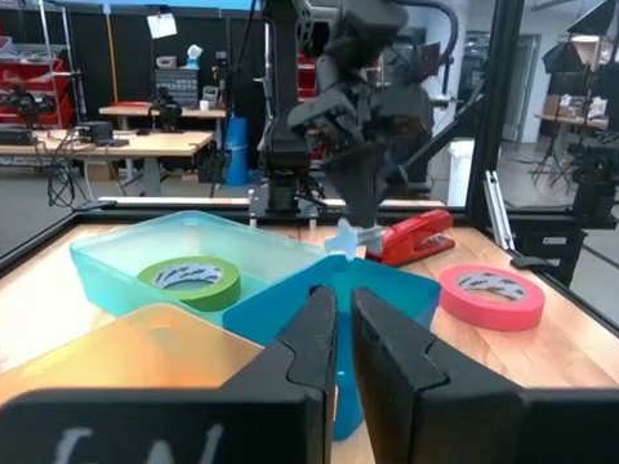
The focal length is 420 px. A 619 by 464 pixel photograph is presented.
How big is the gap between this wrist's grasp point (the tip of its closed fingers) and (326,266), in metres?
0.342

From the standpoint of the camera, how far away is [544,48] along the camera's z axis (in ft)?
12.562

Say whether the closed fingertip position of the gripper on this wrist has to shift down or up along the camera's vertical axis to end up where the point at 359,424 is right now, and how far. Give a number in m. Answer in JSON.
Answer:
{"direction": "down", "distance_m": 0.123}

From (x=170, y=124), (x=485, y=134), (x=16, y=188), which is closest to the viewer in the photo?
(x=485, y=134)

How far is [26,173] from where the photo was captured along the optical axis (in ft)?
13.437

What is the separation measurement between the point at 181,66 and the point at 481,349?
385.0 cm

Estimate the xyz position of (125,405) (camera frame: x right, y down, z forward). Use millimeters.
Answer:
(-15, 14, 34)

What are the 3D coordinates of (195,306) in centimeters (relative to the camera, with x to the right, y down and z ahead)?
(-12.1, 7.9, 44.3)

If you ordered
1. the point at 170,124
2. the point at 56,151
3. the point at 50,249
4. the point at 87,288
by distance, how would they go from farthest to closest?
the point at 170,124
the point at 56,151
the point at 50,249
the point at 87,288

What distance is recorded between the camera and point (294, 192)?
760mm

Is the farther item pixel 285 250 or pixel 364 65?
pixel 285 250

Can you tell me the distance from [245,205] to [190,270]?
0.304 metres

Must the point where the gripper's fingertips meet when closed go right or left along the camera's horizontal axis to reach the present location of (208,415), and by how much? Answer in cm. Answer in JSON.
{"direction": "left", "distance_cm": 1.8}

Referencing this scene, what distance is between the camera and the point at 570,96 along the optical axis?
3761mm

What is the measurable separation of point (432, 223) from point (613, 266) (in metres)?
2.708

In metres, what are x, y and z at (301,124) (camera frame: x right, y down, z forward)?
(-0.008, -0.102, 0.396)

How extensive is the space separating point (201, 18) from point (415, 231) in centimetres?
371.7

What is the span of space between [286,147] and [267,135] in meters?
0.037

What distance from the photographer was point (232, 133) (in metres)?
3.662

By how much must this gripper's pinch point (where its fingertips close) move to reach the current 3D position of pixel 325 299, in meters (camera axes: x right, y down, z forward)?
(-0.006, -0.005, -0.014)

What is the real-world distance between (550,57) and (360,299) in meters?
4.515

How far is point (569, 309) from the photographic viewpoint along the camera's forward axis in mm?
498

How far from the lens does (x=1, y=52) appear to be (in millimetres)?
3411

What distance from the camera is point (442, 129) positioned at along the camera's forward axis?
74.4 centimetres

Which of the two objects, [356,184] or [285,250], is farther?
[285,250]

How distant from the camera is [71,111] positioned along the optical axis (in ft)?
11.902

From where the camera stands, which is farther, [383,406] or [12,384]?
[12,384]
